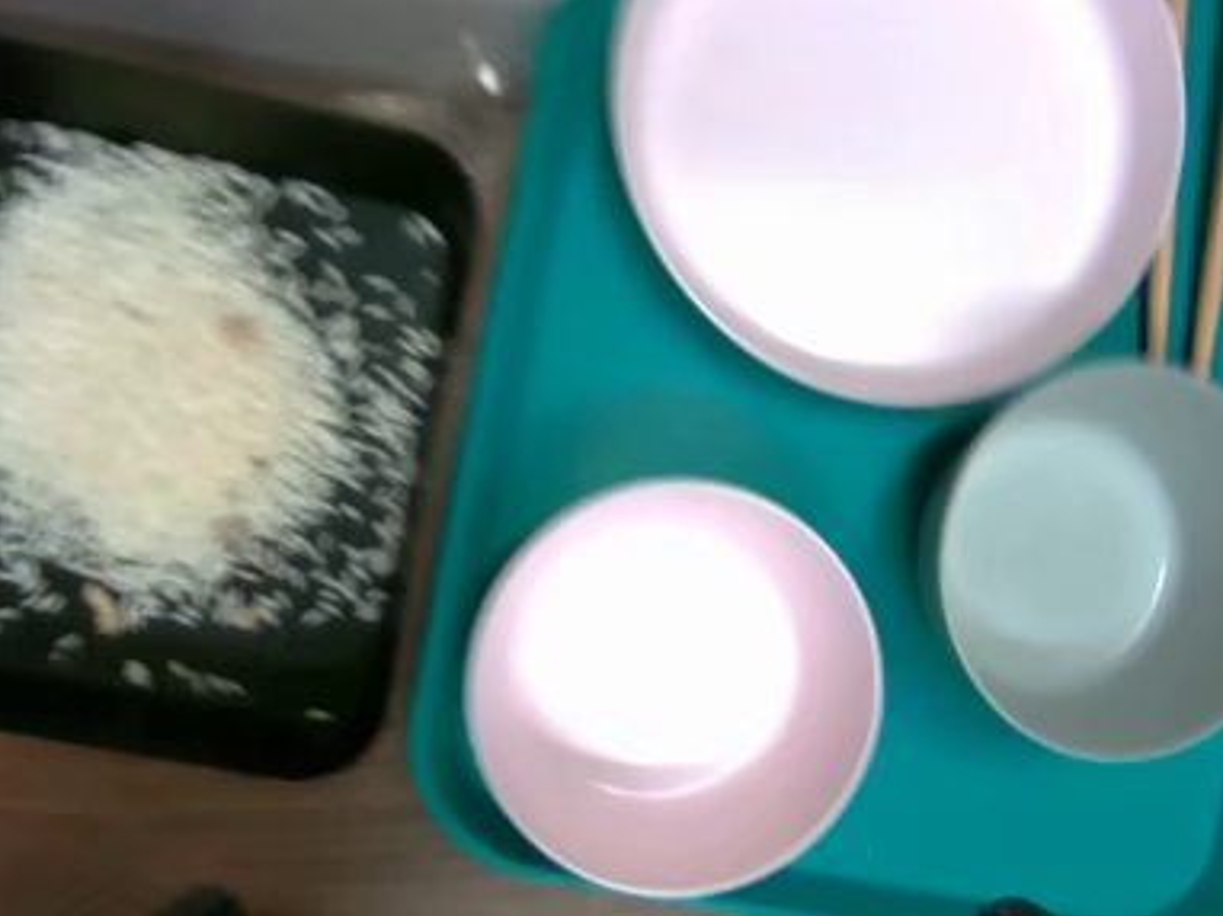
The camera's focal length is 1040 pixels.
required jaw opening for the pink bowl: 12.0 cm
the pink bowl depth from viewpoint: 33.9 cm
